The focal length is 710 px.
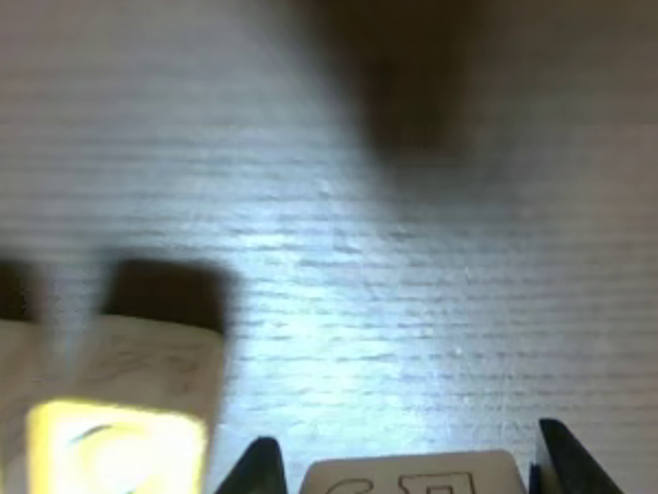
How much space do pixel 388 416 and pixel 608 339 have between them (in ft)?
0.178

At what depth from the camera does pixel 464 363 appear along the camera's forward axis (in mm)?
161

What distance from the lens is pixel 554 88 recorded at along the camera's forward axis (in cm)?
13.4

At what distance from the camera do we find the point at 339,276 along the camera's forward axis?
15.3 centimetres

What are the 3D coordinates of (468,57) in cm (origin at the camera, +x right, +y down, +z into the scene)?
(2.7, -3.6, 13.3)

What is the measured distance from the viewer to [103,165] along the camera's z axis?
0.476ft

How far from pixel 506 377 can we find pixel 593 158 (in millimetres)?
55

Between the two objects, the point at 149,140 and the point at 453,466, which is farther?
the point at 149,140

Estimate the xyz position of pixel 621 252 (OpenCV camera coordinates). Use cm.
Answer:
(6.3, 0.1, 14.8)

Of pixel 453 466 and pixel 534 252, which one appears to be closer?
pixel 453 466

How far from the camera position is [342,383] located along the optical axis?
165 millimetres

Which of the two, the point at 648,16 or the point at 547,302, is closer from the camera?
the point at 648,16

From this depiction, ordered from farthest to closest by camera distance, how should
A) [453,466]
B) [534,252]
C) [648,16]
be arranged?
[534,252] → [648,16] → [453,466]

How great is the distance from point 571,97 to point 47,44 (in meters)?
0.100

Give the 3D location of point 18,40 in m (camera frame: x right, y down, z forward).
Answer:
(-0.057, -0.038, 0.135)

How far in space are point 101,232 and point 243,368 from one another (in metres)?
0.043

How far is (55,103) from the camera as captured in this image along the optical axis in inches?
5.52

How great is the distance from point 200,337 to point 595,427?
96 mm

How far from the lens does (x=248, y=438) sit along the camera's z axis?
0.566 ft

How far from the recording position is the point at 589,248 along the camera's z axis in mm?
148

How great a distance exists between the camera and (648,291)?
152 millimetres

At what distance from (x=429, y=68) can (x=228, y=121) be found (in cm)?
4.0

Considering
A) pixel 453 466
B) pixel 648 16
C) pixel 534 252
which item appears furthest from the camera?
pixel 534 252
